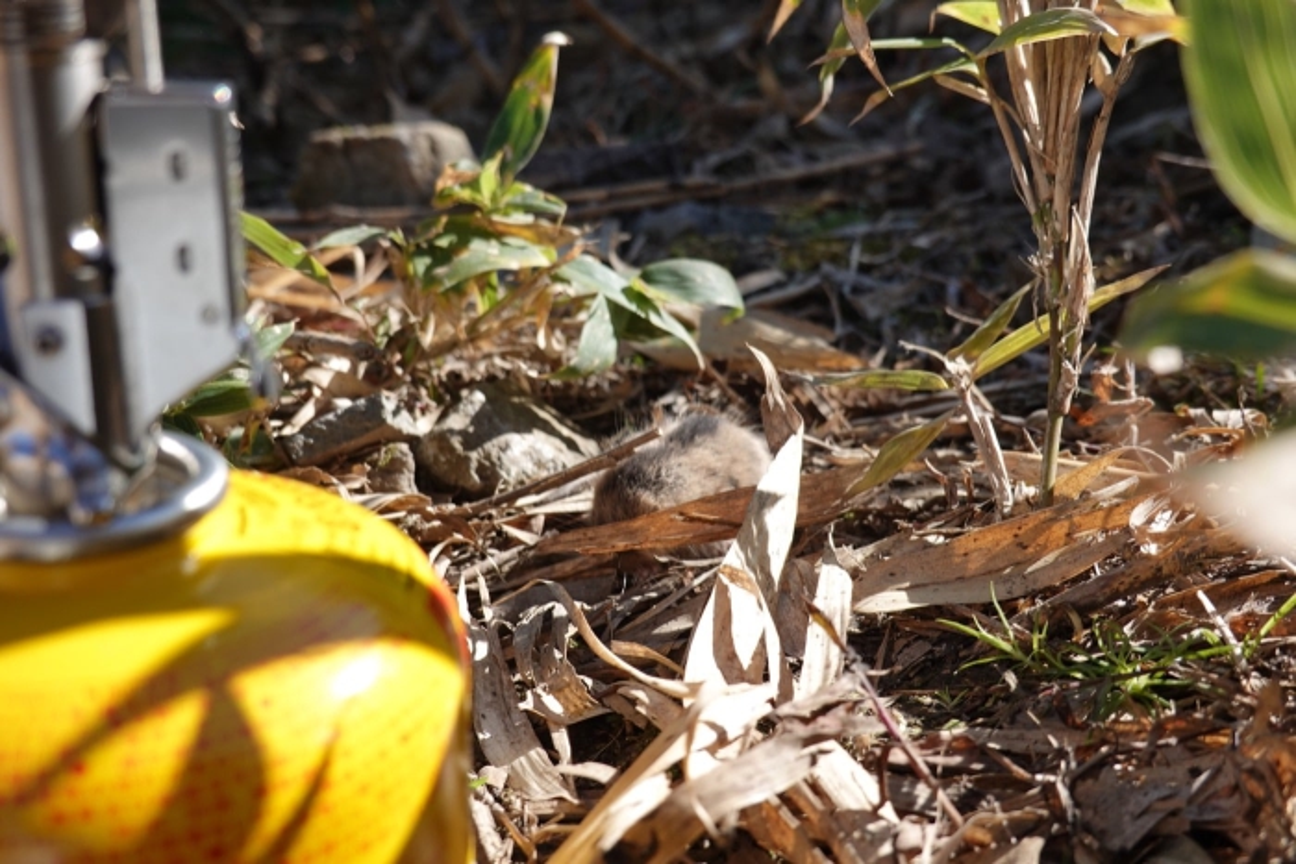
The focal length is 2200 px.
**Question:** Work out whether the dry grass blade at [508, 724] or the green shrub in background at [495, 261] is the more distant one.
**Answer:** The green shrub in background.

**Question:** Distance of the dry grass blade at [508, 724] relative to the curled dry leaf at [760, 559]?
**Answer:** Roughly 9.2 cm.

**Question:** Which is the far one, the curled dry leaf at [760, 559] or pixel [1146, 246]?
**Answer:** Pixel [1146, 246].

